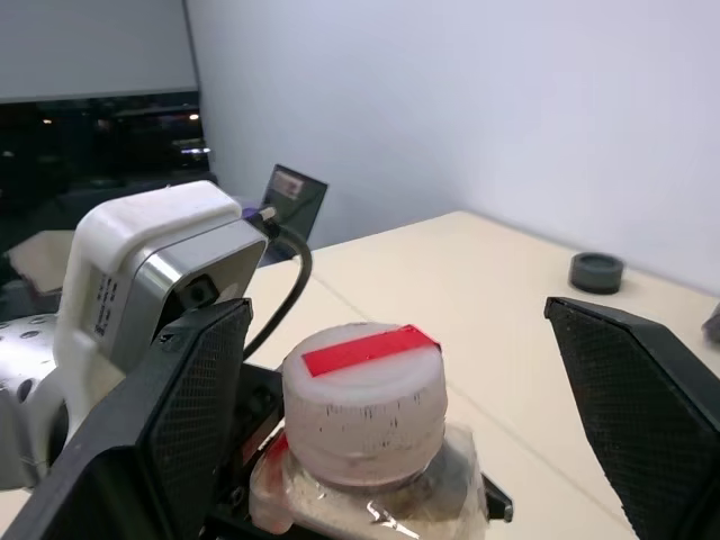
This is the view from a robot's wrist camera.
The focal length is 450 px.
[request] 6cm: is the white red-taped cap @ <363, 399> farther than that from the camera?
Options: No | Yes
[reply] Yes
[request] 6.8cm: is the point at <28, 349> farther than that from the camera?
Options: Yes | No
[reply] Yes
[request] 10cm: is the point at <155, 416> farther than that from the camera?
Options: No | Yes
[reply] No
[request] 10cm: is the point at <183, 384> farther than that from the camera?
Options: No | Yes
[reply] No
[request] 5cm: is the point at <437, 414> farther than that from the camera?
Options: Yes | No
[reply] Yes
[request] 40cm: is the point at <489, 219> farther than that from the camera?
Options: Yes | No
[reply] Yes
